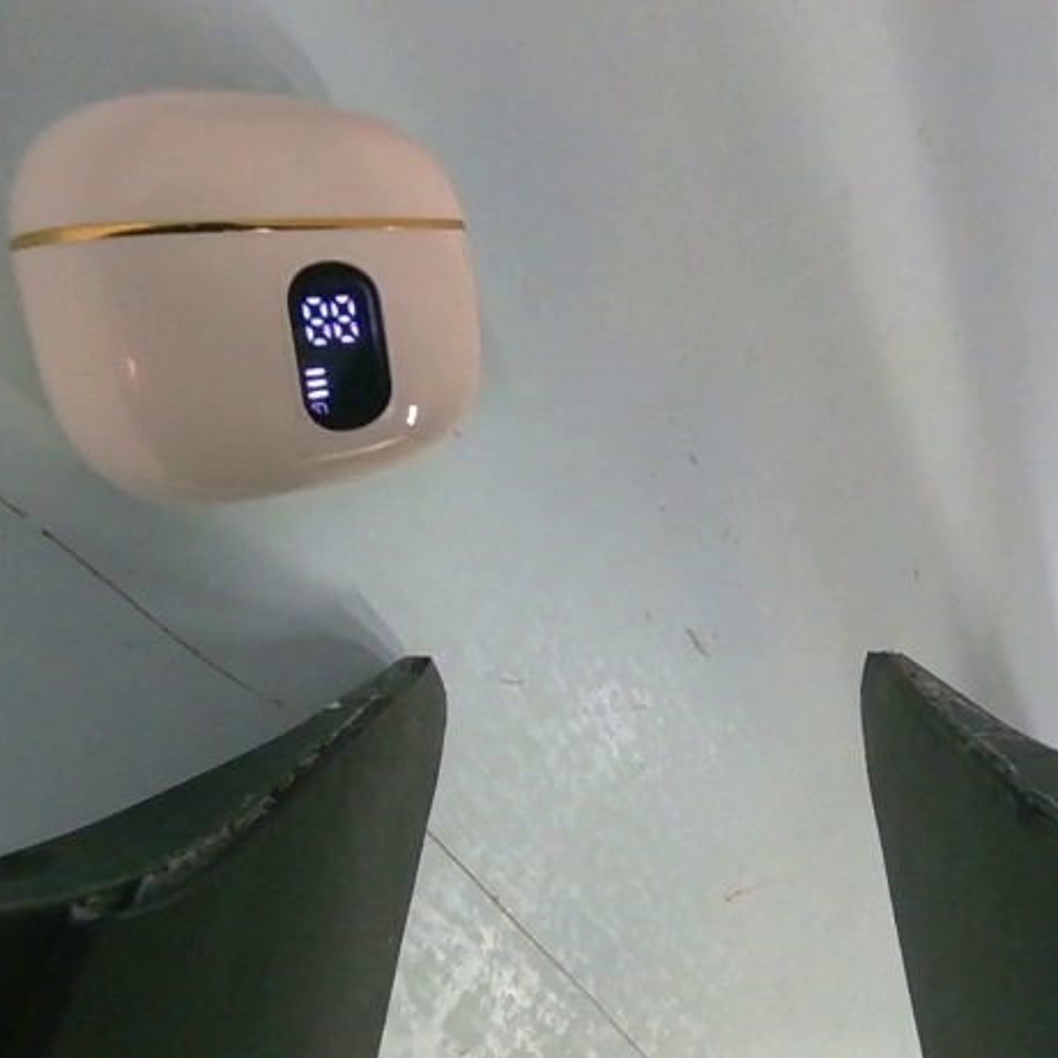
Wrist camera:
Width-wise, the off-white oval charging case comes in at 0.049 meters.
